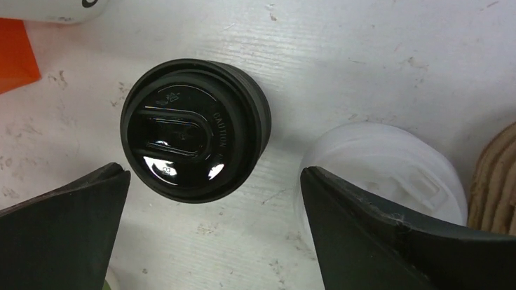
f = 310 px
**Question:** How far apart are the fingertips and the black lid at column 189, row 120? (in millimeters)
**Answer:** 36 mm.

